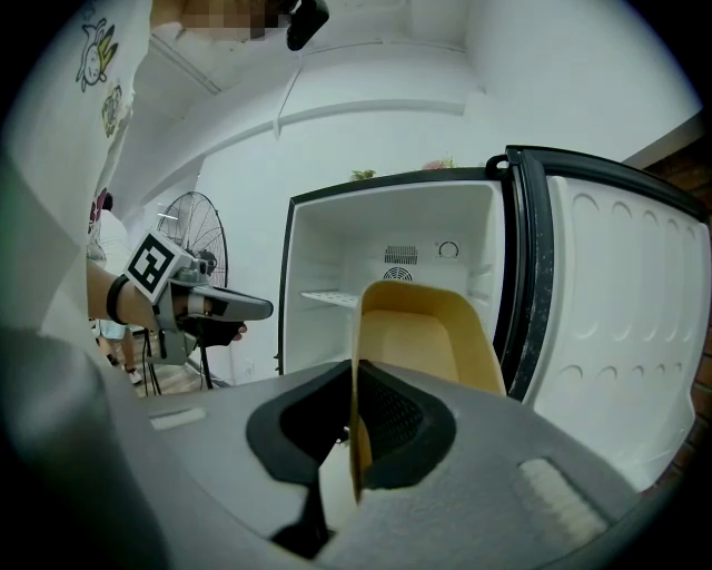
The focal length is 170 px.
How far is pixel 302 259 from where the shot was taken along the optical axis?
0.37 metres

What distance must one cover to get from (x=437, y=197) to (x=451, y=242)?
0.18 m

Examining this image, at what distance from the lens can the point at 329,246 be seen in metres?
0.45

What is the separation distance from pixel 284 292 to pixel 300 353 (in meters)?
0.16

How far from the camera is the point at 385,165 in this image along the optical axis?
75.9 centimetres

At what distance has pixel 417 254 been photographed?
1.354 feet

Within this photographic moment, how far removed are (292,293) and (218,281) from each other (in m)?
1.06

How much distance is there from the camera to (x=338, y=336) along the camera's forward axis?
1.693ft

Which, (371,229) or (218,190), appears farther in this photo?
(218,190)

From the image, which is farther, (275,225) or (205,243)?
(205,243)

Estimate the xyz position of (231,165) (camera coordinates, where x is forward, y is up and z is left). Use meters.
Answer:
(1.024, 0.918, 1.003)

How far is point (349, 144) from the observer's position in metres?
0.80

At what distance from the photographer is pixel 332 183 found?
2.700 feet

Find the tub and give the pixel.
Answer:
(423, 333)

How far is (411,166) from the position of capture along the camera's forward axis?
0.72 m

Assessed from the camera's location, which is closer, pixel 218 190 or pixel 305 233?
pixel 305 233

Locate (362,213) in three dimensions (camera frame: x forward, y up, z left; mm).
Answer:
(334, 135, -13)

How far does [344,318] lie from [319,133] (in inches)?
43.52
